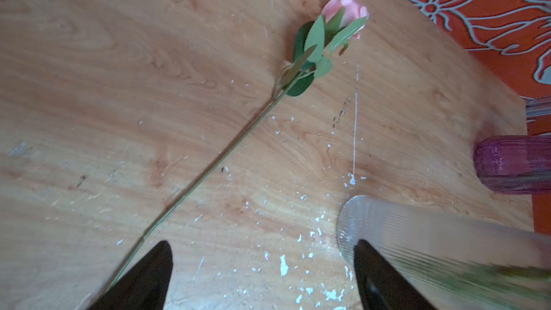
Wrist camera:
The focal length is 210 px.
Suppose this picture is shown in an ordinary, unmirrored preview. Does the pink rose at pixel (356, 11) appear on the right or left side of the thin olive-green stem at pixel (183, 195)?
Answer:
Right.
A curtain drawn across the picture starting from the left side would cover which first, the pink rose at pixel (356, 11) or the thin olive-green stem at pixel (183, 195)?
Answer:
The thin olive-green stem.
Scanning the camera image from right to left, does the leaf at pixel (316, 35) show up later than the gripper?
Answer:
No.
If the photo were rotated 90 degrees clockwise, which would be further right: the thin olive-green stem at pixel (183, 195) or the pink rose at pixel (356, 11)?
Answer:
The pink rose.
